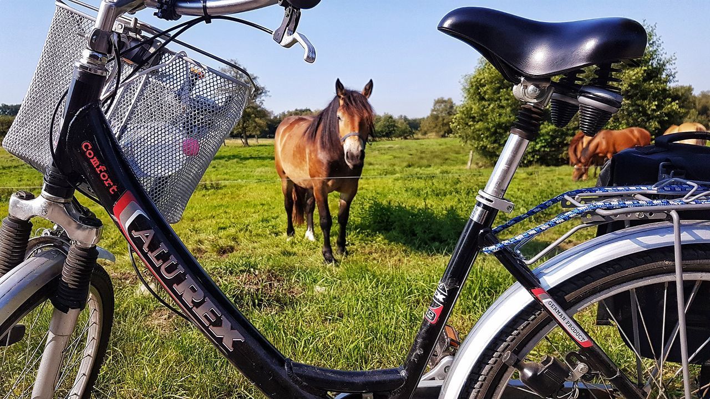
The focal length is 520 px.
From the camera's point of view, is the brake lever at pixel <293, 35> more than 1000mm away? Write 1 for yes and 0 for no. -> 0
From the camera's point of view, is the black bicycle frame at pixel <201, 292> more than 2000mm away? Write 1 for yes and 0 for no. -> 0
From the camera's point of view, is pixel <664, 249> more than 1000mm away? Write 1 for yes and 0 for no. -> 0
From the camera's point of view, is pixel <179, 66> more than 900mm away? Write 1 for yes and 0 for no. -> 0
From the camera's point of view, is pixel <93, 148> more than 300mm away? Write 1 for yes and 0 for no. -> 1
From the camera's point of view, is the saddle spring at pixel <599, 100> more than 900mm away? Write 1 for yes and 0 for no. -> 0
